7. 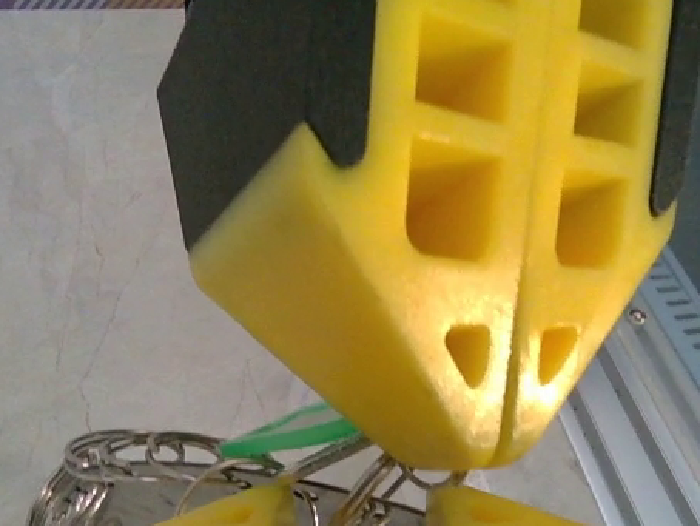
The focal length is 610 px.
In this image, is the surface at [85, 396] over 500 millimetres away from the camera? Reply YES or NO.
NO
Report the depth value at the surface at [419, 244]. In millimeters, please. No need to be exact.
64
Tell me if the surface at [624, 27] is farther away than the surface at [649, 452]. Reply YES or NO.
NO
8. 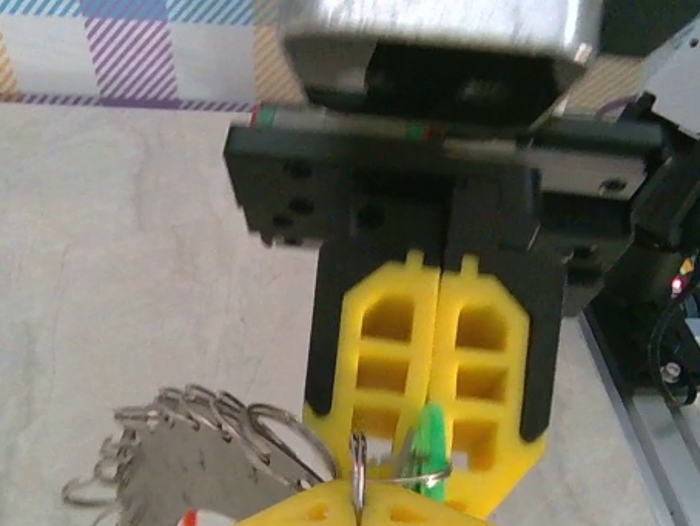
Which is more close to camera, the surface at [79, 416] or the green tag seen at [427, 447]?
green tag seen at [427, 447]
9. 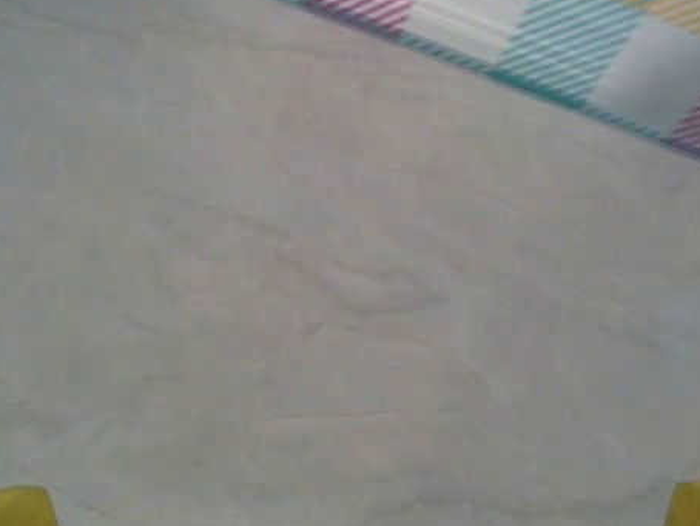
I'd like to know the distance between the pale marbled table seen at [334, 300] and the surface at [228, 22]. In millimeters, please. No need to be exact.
246
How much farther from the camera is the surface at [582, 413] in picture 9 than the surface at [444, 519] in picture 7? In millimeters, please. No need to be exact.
249
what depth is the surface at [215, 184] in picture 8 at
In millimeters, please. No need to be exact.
552
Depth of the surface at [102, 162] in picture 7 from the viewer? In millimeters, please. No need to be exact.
425
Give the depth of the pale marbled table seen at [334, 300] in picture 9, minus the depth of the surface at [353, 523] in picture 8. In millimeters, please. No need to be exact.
252
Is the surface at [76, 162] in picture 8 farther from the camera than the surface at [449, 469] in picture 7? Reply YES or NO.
YES
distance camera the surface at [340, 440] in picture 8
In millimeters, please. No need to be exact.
121
